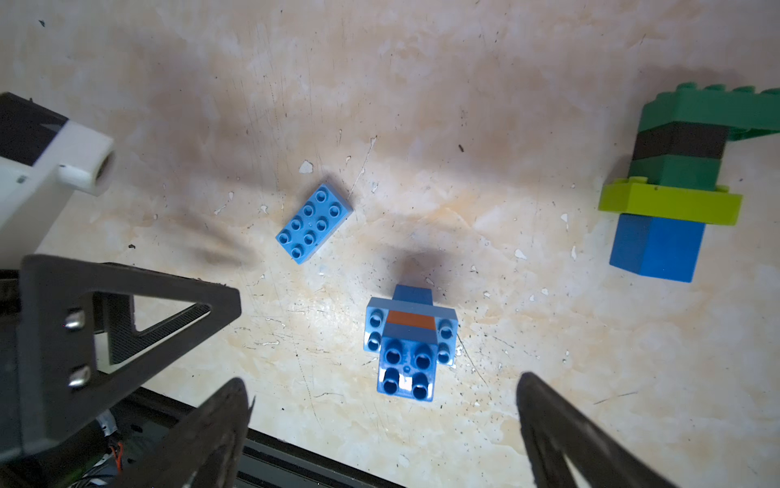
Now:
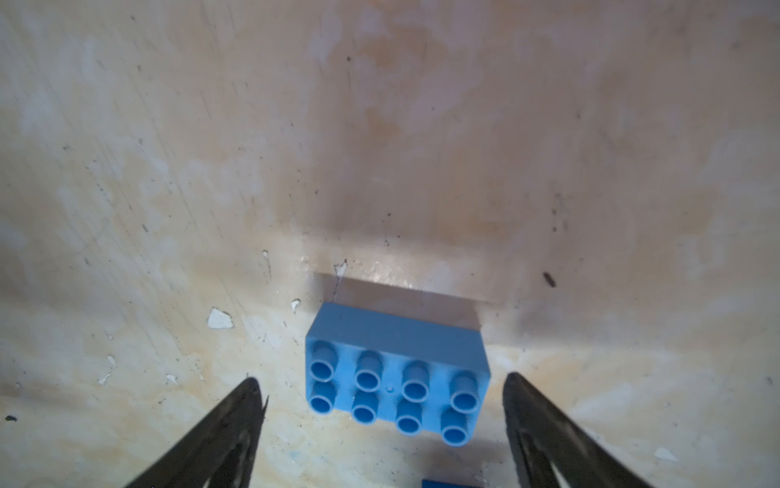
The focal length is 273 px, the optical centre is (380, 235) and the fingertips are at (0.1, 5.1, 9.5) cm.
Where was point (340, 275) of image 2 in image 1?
[372, 143]
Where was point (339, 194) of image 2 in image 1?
[379, 105]
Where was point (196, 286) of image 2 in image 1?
[300, 147]
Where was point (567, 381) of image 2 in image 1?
[471, 205]
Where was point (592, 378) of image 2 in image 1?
[481, 203]
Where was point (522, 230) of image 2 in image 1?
[449, 125]
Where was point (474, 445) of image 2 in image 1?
[427, 254]
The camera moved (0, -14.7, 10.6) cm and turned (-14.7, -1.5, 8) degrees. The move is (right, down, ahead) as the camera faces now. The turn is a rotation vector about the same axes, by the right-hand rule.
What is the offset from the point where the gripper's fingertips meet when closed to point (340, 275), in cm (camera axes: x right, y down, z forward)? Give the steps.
Same point in image 1: (372, 143)
Lens distortion: small, but non-square pixels can throw off triangulation
Estimated depth ≈ 10.8 cm
Right of the camera = (x - centre x) * depth / focal length = (340 - 380) * 10.8 / 273 = -1.6 cm
Down from the camera = (y - centre y) * depth / focal length = (275 - 235) * 10.8 / 273 = 1.6 cm
Offset = (right, down, depth) - fingertips = (-1.6, 1.6, 10.8) - (0.1, 5.1, 9.5) = (-1.7, -3.5, 1.3) cm
Between the fingers? no
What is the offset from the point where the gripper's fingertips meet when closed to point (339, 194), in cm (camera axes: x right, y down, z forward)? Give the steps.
Same point in image 1: (379, 105)
Lens distortion: small, but non-square pixels can throw off triangulation
Estimated depth ≈ 9.6 cm
Right of the camera ≈ -1.5 cm
Down from the camera ≈ -1.3 cm
Offset = (right, down, depth) - fingertips = (-1.5, -1.3, 9.6) - (0.1, 5.1, 9.5) = (-1.6, -6.4, 0.1) cm
Between the fingers? no
